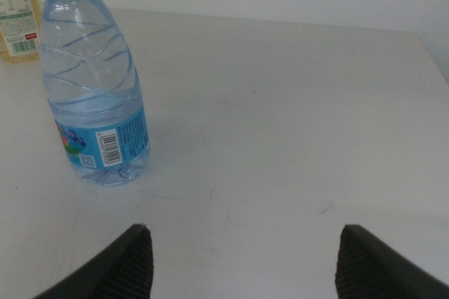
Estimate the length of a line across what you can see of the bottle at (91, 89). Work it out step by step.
Physical span ≈ 6.3 cm
Opposite edges: (48, 98), (139, 81)
Span in pixels = √((139 - 48)² + (98 - 81)²) = 93 px
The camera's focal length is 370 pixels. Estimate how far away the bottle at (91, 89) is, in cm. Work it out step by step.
Depth = focal length × physical span / span in pixels = 370 × 6.3 / 93 = 25.1 cm
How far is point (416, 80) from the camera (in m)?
0.454
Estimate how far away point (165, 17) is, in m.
0.605
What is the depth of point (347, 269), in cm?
10.9
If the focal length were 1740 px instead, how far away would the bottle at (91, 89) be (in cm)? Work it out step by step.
Depth = focal length × physical span / span in pixels = 1740 × 6.3 / 93 = 117.9 cm
